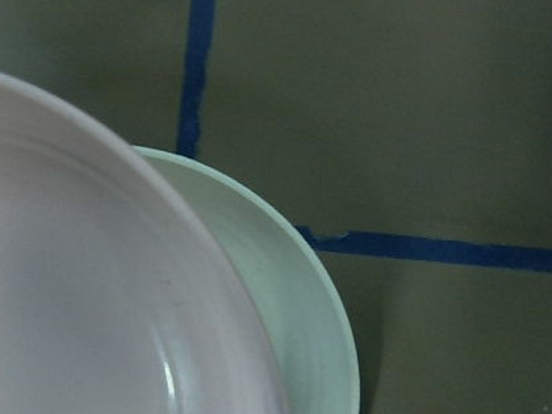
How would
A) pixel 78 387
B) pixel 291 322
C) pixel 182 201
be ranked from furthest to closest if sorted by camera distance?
pixel 291 322 > pixel 78 387 > pixel 182 201

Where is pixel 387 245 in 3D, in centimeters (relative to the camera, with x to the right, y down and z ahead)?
(4.7, 1.6, 26.0)

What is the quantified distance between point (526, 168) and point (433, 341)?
0.268 feet

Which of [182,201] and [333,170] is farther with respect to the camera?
[333,170]

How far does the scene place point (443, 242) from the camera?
0.261 metres

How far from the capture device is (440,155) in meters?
0.258

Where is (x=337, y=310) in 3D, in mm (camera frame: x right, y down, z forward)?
(23, 39, 231)

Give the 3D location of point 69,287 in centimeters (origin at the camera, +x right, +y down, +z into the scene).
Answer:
(-6.5, 2.5, 18.8)

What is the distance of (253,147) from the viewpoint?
255 millimetres

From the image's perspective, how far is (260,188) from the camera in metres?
0.256

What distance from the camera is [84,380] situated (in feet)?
0.628

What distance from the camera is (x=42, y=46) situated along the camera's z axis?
24.8 cm

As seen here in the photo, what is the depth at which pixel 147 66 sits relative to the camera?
25.0 centimetres

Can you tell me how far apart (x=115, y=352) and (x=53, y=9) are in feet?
0.472

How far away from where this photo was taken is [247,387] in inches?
7.14

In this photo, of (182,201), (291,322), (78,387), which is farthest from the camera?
(291,322)

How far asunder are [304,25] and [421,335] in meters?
0.139

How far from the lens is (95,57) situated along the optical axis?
0.249 metres

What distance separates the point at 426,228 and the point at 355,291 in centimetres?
4.0

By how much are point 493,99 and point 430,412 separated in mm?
136

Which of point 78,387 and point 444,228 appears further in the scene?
point 444,228

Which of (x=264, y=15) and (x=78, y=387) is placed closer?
(x=78, y=387)

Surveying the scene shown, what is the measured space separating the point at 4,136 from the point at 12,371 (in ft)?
0.249
